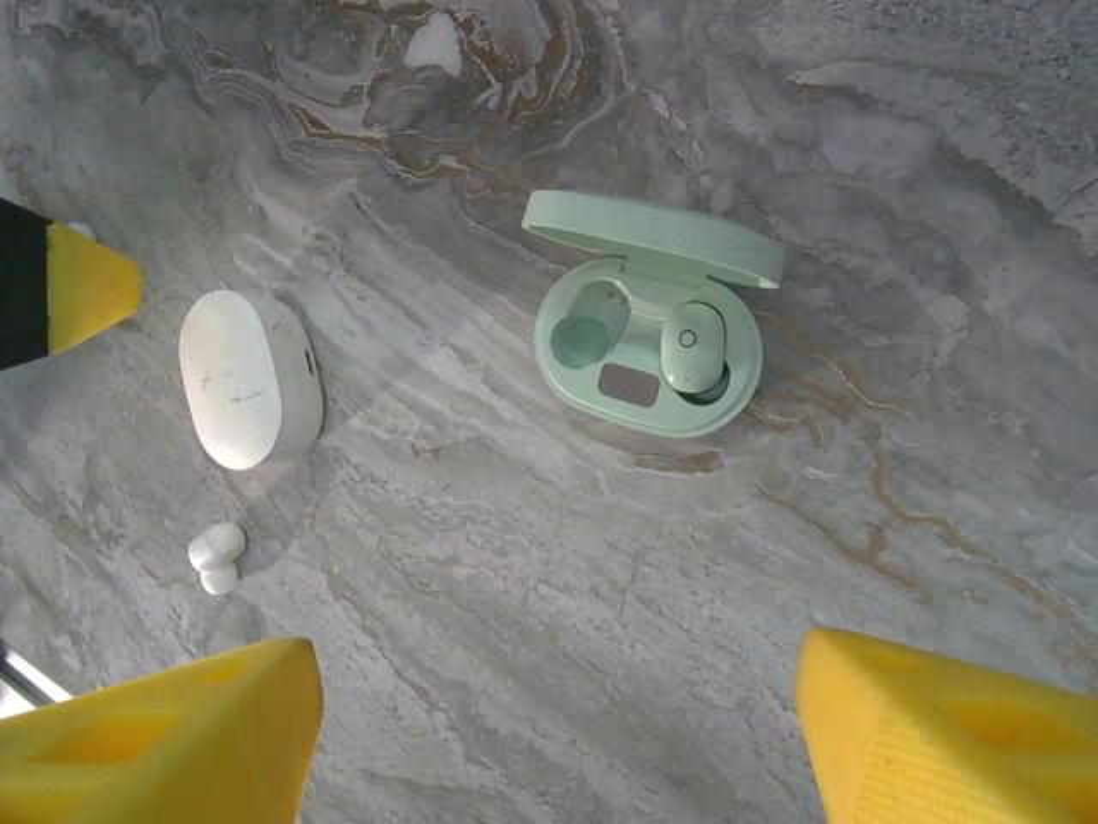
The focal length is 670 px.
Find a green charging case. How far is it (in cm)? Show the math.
Location: (651, 344)
Edges: (545, 297), (760, 341)
Size in the image = √((760 − 545)² + (341 − 297)²) = 219 px
Real size ≈ 5.6 cm
Depth = focal length × real size / size in the image = 670 × 5.6 / 219 = 17.1 cm
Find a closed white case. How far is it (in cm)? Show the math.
Location: (251, 380)
Edges: (228, 290), (271, 462)
Size in the image = √((271 − 228)² + (462 − 290)²) = 177 px
Real size ≈ 5.7 cm
Depth = focal length × real size / size in the image = 670 × 5.7 / 177 = 21.6 cm
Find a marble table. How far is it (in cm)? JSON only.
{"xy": [517, 517], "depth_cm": 20.4}
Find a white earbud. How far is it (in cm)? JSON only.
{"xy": [217, 557], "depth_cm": 23.9}
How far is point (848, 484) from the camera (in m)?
0.167
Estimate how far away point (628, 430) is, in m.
0.189
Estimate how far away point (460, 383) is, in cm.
21.0
